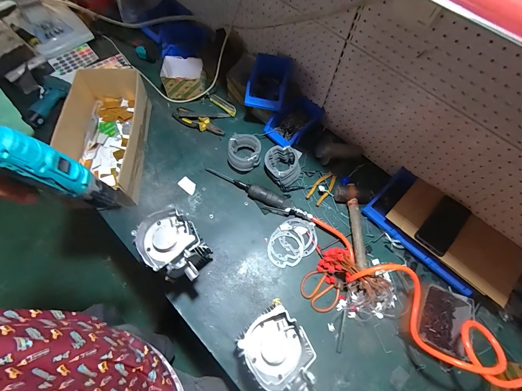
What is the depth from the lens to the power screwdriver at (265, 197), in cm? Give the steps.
Edge pixels: (210, 172), (307, 212)
Physical size parallel to the image plane ≈ 31.9 cm
Size in the image = √((307 - 210)² + (212 - 172)²) = 105 px
Focal length ≈ 260 px
Depth = focal length · physical size / size in the image = 260 · 31.9 / 105 = 79.0 cm
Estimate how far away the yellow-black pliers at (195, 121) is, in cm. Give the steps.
Edge pixels: (176, 110), (225, 118)
Physical size parallel to the image plane ≈ 17.4 cm
Size in the image = √((225 - 176)² + (118 - 110)²) = 50 px
Depth = focal length · physical size / size in the image = 260 · 17.4 / 50 = 90.5 cm
